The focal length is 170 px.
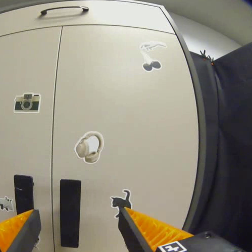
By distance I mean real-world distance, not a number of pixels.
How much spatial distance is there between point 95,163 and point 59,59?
0.22 metres

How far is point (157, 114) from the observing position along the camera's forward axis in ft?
0.90

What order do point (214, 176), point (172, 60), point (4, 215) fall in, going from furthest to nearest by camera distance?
point (214, 176), point (172, 60), point (4, 215)

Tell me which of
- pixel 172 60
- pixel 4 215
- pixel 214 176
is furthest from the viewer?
pixel 214 176

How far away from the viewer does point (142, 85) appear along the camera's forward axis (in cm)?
27.8

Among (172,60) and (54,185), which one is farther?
(172,60)

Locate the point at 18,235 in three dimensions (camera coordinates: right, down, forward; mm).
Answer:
(-71, 92, 72)

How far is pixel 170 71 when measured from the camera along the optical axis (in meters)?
0.29

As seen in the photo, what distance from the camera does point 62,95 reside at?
9.88 inches

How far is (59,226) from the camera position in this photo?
8.33 inches

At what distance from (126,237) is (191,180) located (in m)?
0.20

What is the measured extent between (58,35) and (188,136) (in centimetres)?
33.8

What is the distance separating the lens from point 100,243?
222mm

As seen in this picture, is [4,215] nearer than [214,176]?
Yes

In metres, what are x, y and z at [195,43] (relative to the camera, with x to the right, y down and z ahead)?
(0.685, -0.816, 1.181)

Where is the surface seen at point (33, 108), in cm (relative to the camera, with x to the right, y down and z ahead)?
(-15.3, -3.6, 23.7)

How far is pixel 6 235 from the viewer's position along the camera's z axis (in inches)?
2.62

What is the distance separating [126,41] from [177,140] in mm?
236

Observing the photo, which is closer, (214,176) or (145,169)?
(145,169)

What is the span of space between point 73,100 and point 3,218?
291mm

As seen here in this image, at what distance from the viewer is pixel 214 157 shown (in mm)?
883

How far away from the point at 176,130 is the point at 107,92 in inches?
5.41

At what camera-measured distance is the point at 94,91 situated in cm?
26.1
